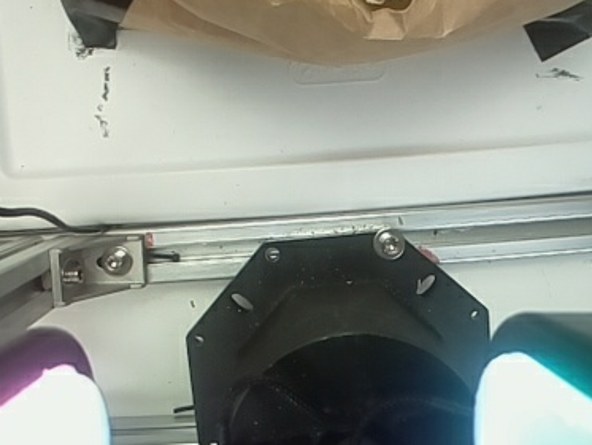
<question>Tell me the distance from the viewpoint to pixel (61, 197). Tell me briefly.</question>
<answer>26.4 cm, roughly.</answer>
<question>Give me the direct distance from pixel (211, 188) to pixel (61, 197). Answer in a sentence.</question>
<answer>It's about 7.9 cm.</answer>
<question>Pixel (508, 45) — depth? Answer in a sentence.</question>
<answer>It's roughly 27.6 cm from the lens.</answer>
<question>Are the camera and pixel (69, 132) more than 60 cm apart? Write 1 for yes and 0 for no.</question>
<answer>0</answer>
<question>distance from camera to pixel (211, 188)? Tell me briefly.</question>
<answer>Approximately 26.8 cm.</answer>
